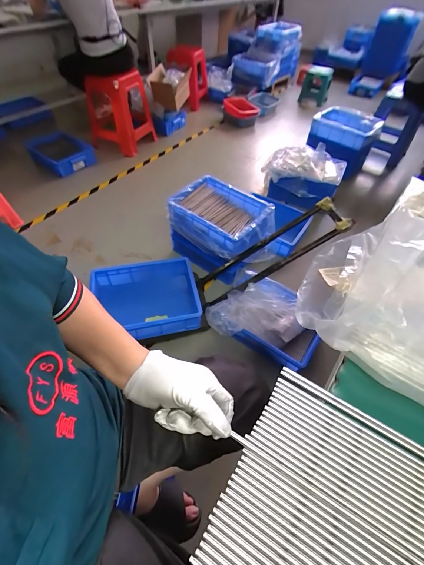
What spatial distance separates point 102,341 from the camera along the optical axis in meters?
0.310

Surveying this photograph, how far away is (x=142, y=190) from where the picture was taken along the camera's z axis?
175.0 centimetres

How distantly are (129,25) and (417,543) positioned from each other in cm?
268.7

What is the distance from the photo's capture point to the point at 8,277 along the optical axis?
8.53 inches

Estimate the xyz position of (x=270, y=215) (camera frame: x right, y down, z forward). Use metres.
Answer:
(0.263, -0.301, 1.207)

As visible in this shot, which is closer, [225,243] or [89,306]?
[89,306]

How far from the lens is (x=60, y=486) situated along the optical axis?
0.200 m

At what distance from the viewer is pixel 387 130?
186.5 centimetres

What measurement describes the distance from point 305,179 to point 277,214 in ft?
0.796

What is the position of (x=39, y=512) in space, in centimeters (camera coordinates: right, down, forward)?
(-11.8, 15.8, 18.5)

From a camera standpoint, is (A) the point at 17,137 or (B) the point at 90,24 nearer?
(B) the point at 90,24

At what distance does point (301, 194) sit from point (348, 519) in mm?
1596

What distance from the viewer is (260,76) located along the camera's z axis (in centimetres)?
206.0

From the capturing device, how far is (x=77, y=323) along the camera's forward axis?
319 millimetres

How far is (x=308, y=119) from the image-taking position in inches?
82.70

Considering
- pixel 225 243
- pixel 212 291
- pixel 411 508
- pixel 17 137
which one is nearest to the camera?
pixel 411 508

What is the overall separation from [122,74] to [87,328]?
5.813 feet

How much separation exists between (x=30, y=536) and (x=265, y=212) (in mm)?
1159

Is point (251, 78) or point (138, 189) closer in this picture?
point (138, 189)

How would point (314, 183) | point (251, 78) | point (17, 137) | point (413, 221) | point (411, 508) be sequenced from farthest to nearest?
point (251, 78) → point (17, 137) → point (314, 183) → point (413, 221) → point (411, 508)

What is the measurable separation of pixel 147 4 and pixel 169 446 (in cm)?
196.3

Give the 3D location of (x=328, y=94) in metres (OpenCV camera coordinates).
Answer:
(0.992, -1.603, 2.305)

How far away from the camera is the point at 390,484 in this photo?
262 millimetres
